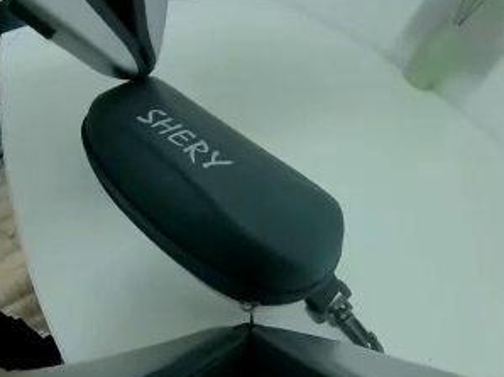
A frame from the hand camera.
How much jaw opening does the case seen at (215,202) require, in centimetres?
7 centimetres wide.
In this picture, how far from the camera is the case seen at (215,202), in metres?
Somewhere near 0.12 metres.
